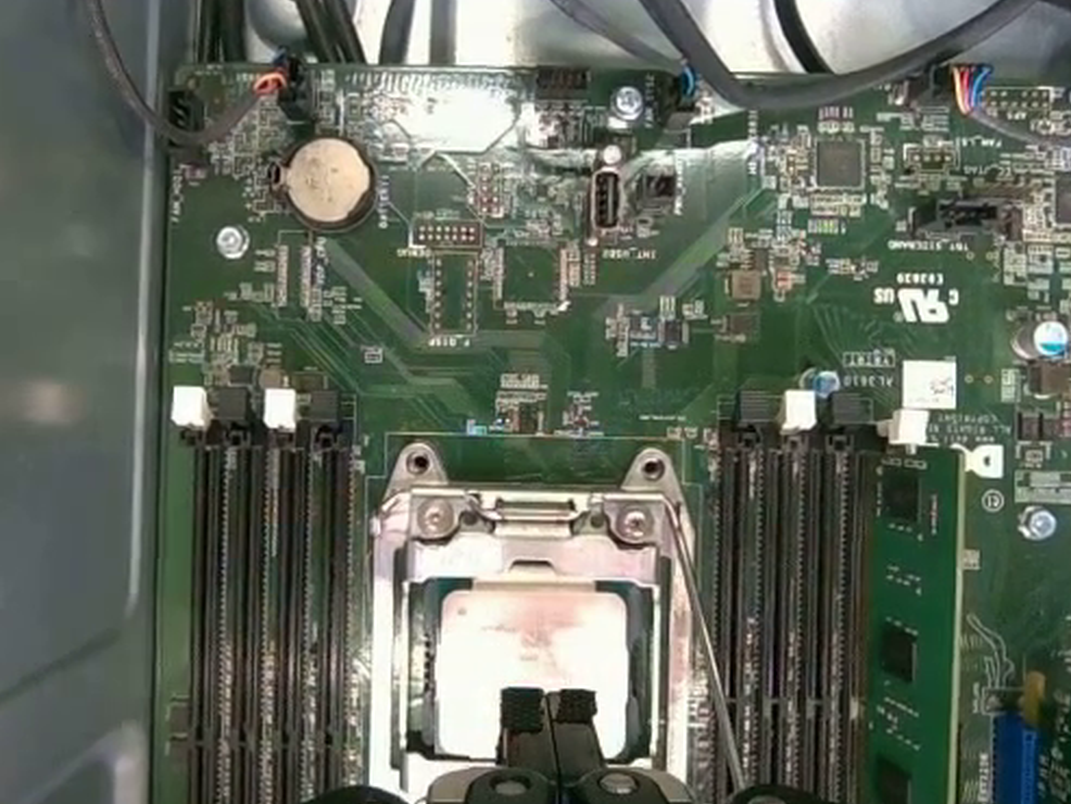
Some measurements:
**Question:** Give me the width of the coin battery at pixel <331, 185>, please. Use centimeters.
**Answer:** 2.1 centimeters

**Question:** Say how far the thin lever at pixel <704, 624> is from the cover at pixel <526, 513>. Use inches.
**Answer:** 2.0 inches

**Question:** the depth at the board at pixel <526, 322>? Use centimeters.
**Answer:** 20.7 centimeters

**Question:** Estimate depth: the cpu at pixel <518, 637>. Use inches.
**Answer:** 7.8 inches

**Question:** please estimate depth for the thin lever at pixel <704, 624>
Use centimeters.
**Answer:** 20.3 centimeters

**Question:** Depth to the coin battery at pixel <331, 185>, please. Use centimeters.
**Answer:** 20.2 centimeters

